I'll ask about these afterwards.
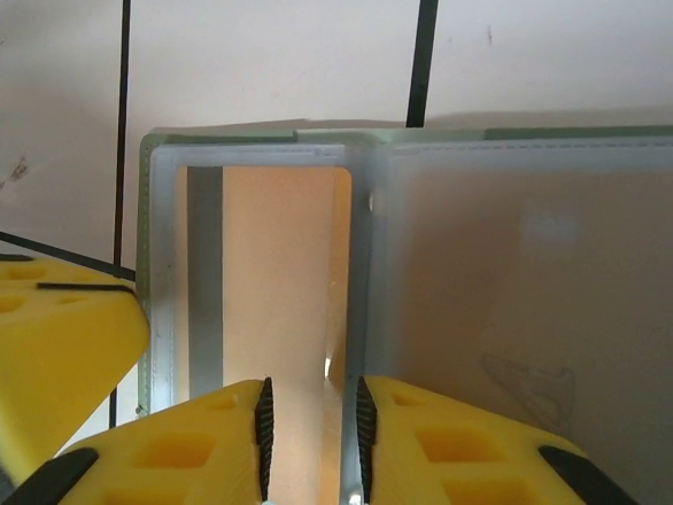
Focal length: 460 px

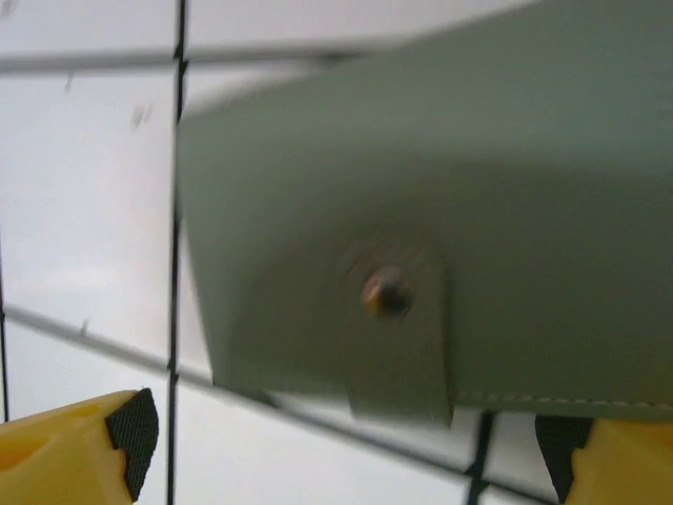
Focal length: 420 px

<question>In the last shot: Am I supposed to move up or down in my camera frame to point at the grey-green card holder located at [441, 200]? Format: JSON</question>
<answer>{"value": "up"}</answer>
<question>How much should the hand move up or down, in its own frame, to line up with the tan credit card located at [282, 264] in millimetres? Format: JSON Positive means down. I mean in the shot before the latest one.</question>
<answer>{"down_mm": -17}</answer>
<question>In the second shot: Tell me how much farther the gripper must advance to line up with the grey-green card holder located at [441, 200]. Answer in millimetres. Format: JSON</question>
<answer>{"value_mm": 8}</answer>
